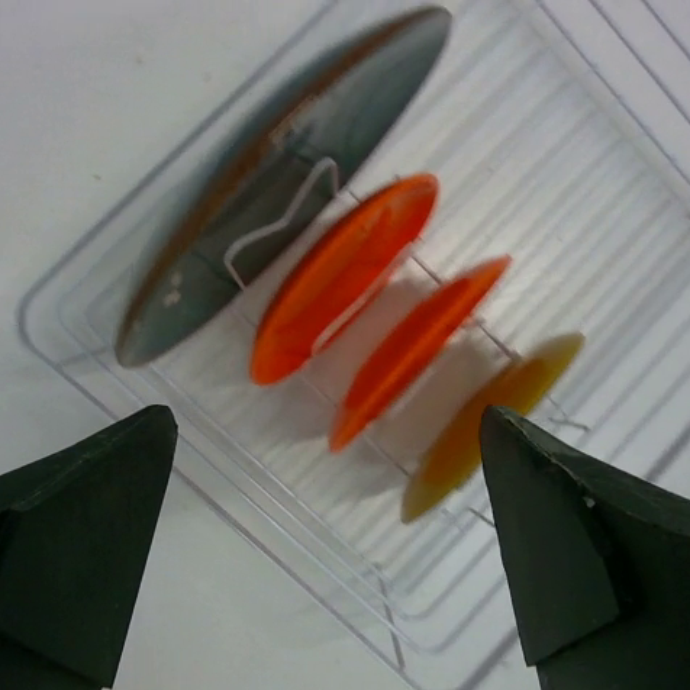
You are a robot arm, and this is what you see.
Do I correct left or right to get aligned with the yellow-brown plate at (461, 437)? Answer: From what I can see, right.
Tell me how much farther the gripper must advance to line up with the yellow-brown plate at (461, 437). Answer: Around 6.7 cm forward.
